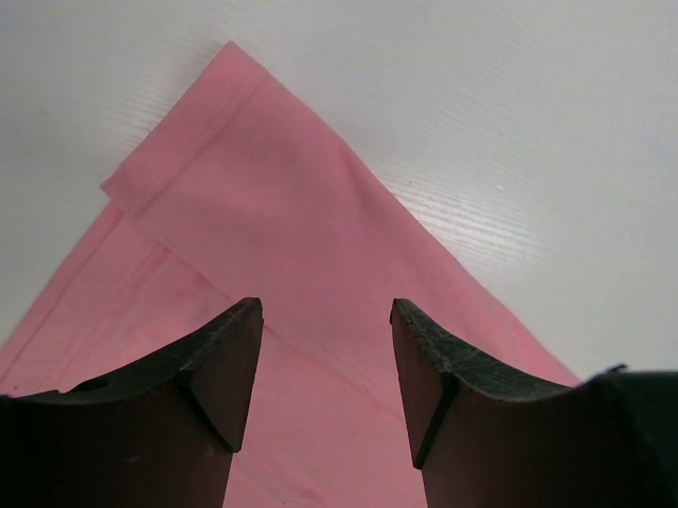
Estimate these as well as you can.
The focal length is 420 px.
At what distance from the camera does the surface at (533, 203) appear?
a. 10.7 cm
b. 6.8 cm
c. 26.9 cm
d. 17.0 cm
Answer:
c.
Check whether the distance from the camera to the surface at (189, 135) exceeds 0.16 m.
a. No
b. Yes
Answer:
b.
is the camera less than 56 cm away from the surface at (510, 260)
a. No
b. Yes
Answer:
b.
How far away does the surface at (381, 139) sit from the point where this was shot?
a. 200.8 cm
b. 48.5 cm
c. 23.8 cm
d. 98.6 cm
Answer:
c.
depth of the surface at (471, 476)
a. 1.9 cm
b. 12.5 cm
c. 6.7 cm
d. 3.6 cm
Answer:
c.
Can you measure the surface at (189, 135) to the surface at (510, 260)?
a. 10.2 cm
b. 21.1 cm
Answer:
b.
